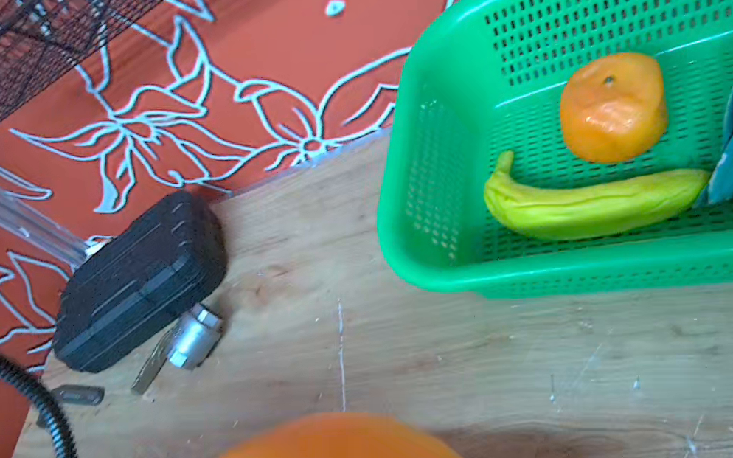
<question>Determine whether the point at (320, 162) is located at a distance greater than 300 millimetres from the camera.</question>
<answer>Yes.</answer>
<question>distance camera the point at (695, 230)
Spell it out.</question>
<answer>Three hundred fifty-five millimetres.</answer>
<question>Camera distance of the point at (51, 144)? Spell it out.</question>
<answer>Six hundred sixty-six millimetres.</answer>
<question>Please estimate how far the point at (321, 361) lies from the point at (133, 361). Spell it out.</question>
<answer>Three hundred fifteen millimetres.</answer>
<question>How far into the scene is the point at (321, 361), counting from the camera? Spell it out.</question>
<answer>Four hundred sixty-seven millimetres.</answer>
